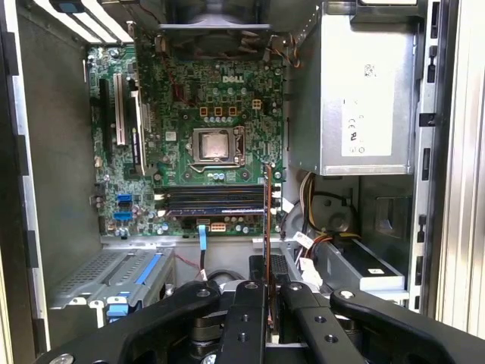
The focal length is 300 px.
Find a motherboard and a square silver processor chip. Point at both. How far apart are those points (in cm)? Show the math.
Motherboard: at (187, 132), depth: about 38.7 cm
Square silver processor chip: at (214, 142), depth: about 38.4 cm
Gap in the image plane: about 3.8 cm
Depth gap = 38.7 - 38.4 = 0.3 cm
Distance = sqrt(gap in the image plane^2 + depth gap^2) = sqrt(3.8^2 + 0.3^2) = 3.8 cm
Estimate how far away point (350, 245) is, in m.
0.356
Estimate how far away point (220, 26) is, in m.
0.236
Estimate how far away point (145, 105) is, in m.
0.321
